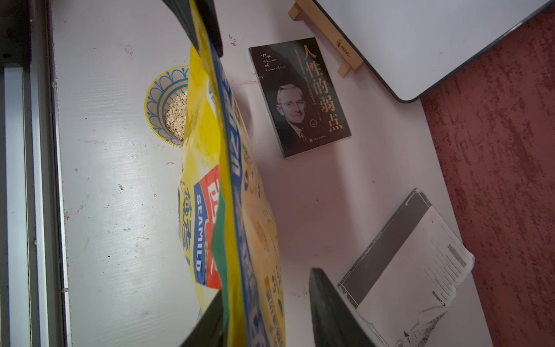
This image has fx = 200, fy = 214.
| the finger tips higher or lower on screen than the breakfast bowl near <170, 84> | Lower |
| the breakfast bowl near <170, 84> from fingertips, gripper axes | Left: 160 millimetres, up: 64 millimetres, forward: 253 millimetres |
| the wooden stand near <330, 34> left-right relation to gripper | Right |
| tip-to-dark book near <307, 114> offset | Right: 60 millimetres, up: 9 millimetres, forward: 316 millimetres |
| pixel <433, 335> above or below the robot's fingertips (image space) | Below |
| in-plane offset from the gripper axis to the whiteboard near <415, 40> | Right: 234 millimetres, up: 124 millimetres |
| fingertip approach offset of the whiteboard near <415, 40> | 323 millimetres |
